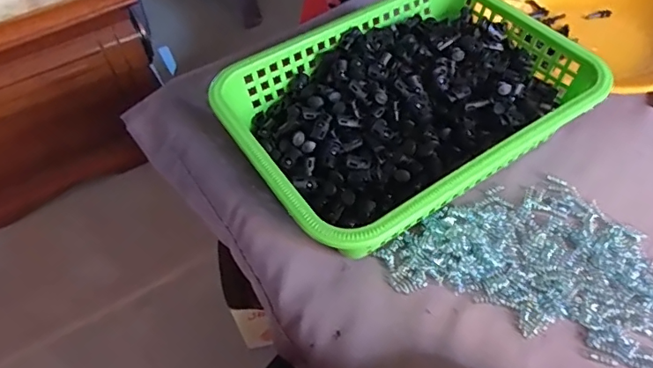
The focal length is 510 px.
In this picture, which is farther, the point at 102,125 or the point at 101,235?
the point at 101,235

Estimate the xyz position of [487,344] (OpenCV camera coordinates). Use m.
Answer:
(0.116, 0.115, 0.367)

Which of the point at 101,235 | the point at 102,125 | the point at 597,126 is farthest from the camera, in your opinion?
the point at 101,235

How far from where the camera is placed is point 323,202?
416 millimetres

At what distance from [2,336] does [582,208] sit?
1.336 meters

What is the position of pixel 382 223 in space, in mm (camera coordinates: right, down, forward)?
(38, 26, 340)

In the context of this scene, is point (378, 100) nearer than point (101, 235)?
Yes

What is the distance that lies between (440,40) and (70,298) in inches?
47.45

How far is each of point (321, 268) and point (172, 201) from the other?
98.3cm

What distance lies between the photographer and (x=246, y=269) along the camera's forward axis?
0.441 metres

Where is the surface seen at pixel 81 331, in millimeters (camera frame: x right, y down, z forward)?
(-660, 397, 1397)

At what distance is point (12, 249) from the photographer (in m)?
1.116

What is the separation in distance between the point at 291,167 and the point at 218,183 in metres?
0.076

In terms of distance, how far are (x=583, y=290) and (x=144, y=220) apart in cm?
112.4

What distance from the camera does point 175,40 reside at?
1703 millimetres

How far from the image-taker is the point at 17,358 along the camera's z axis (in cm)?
131.1

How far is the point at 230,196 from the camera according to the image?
0.454 meters

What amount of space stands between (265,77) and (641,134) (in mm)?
358

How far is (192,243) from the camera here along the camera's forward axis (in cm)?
143.6

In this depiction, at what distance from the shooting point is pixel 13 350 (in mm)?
1295

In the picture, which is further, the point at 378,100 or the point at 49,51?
the point at 49,51

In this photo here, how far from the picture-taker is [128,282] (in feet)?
4.572

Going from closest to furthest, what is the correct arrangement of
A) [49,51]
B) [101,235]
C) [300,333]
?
[300,333], [49,51], [101,235]
